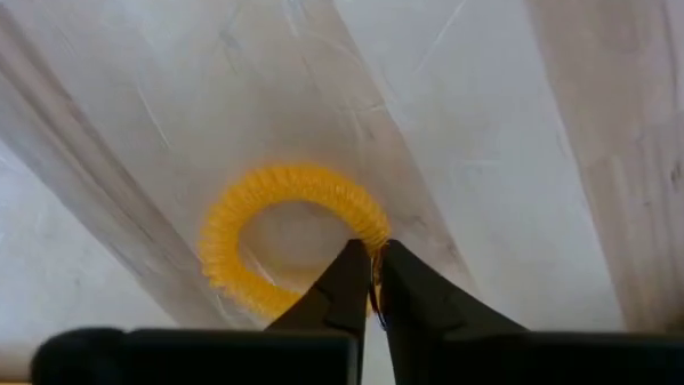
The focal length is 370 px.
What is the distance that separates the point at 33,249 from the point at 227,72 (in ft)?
0.240

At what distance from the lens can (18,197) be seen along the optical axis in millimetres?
95

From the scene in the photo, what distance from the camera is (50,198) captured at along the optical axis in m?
0.096

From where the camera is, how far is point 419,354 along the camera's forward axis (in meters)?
0.068

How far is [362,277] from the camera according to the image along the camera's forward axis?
0.080 metres

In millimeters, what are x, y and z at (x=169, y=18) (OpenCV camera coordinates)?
(-41, -41, 86)

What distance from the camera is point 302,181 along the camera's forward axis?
0.331 ft

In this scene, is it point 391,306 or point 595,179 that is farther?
point 595,179

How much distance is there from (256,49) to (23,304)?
0.325 feet

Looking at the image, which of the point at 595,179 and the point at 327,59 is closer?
the point at 327,59

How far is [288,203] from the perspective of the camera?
10.4 centimetres

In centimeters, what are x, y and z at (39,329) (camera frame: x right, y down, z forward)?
(-9.0, 4.1, 10.8)

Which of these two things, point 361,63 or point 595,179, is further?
point 595,179

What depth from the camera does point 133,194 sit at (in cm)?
9.9

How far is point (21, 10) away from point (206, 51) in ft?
0.132

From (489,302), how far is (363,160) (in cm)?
6.9

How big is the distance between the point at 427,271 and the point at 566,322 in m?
0.090

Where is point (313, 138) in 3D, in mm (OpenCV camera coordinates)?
(-8, -15, 101)

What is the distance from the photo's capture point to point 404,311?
0.250ft

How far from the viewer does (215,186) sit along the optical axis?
0.333 feet

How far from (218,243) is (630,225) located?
0.134 m
